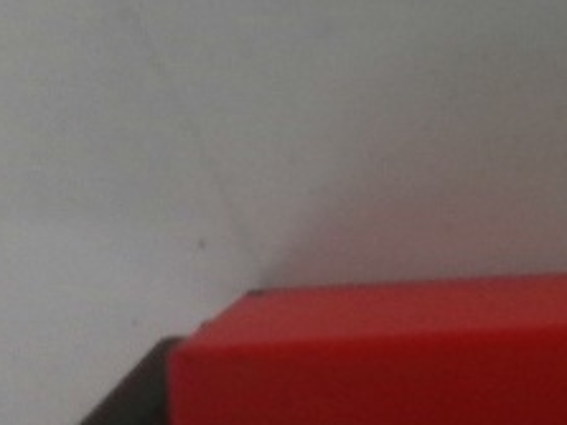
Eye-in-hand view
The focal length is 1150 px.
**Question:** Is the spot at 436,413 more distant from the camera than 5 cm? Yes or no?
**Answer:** yes

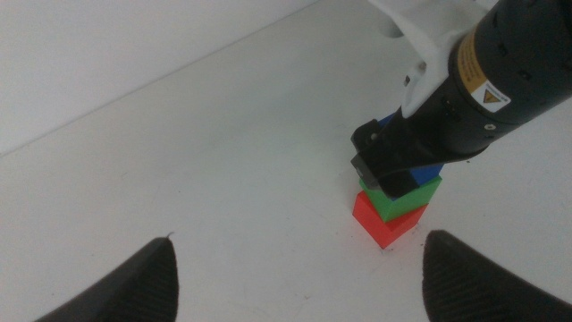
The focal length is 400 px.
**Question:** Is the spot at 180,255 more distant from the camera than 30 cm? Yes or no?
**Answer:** yes

